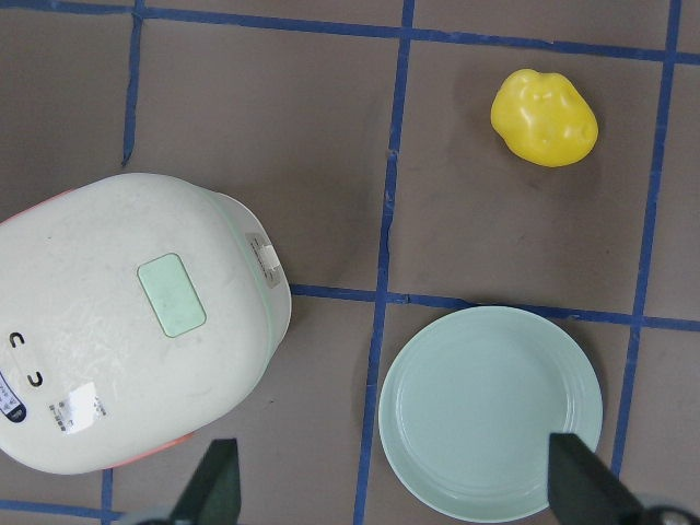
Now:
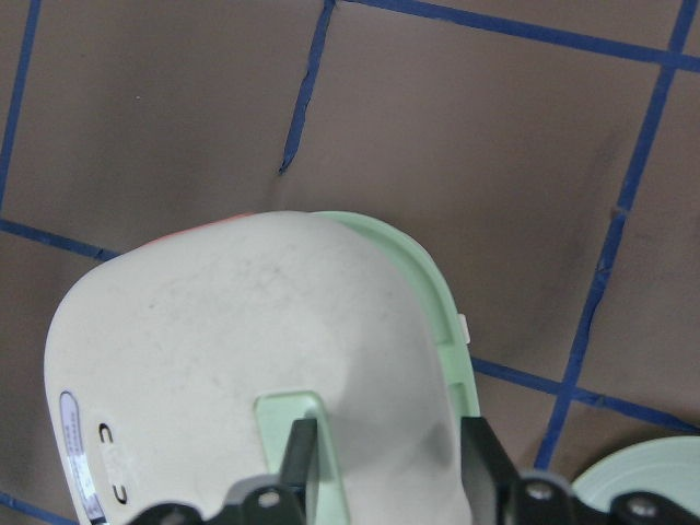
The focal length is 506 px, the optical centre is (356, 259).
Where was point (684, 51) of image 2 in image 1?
[413, 26]
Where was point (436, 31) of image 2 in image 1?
[228, 33]
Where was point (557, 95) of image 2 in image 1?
[329, 71]
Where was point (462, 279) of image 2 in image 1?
[286, 226]
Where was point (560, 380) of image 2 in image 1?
[375, 289]
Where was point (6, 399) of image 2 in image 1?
out of view
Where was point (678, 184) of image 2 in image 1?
[429, 125]
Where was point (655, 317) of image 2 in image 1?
[432, 228]
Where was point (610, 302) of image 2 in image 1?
[399, 222]
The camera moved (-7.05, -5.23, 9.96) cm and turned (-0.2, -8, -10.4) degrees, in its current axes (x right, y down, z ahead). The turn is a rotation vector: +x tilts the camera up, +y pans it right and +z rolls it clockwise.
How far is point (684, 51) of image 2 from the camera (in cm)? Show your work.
Match in image 1: (413, 26)
Lens distortion: small
Without the rotation = (413, 26) rotated by (0.2, 8, 10.4) degrees = (529, 37)
Shift in x = 529 - 684 = -155 px
Pixels from centre = 529 - 356 = 173 px
Depth = (focal length * move right - pixels from centre * move ahead) / shift = (506 * (-7.05) - 173 * 9.96) / (-155) = (-3567.3 - 1723.08) / (-155) = -5290.38 / (-155) = 34.1 cm
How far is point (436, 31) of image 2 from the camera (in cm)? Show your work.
Match in image 1: (228, 33)
Lens distortion: small
Without the rotation = (228, 33) rotated by (0.2, 8, 10.4) degrees = (342, 23)
Shift in x = 342 - 436 = -94 px
Pixels from centre = 342 - 356 = -14 px
Depth = (focal length * move right - pixels from centre * move ahead) / shift = (506 * (-7.05) - (-14) * 9.96) / (-94) = (-3567.3 - (-139.44)) / (-94) = -3427.86 / (-94) = 36.5 cm
